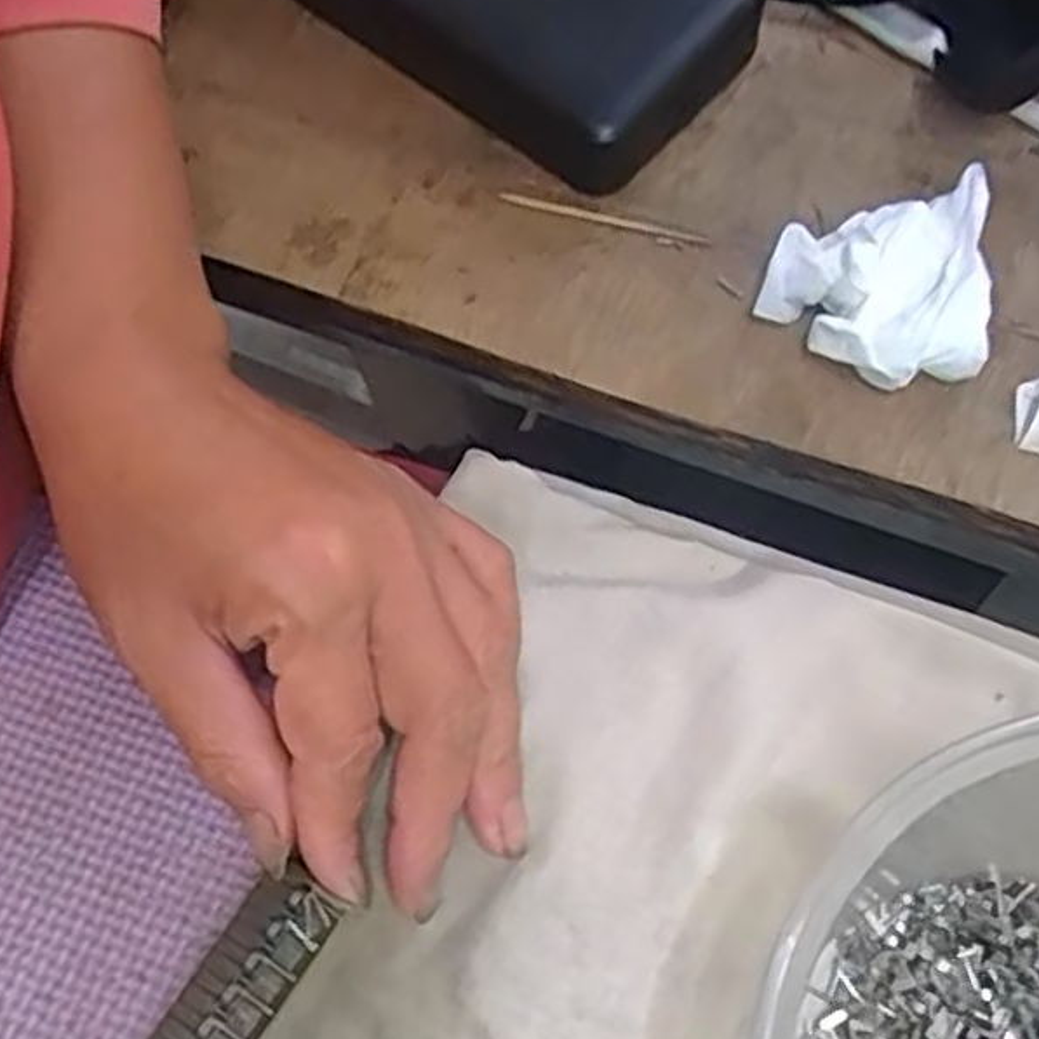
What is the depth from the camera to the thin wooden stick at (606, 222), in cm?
29.1
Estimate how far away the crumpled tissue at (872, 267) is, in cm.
26.4
